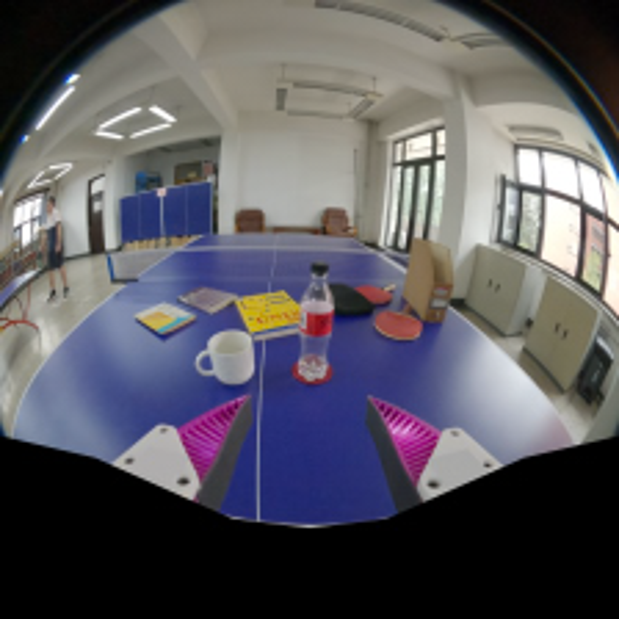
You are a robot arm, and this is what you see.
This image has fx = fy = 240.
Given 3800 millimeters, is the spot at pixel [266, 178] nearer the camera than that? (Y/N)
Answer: N.
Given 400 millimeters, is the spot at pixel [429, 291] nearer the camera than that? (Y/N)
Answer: N.
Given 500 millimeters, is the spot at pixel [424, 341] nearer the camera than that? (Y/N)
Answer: N.
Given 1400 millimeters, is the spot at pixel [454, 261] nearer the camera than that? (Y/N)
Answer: N.
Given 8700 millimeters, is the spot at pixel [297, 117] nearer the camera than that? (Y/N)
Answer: Y.
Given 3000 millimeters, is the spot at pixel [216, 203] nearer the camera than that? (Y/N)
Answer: N.
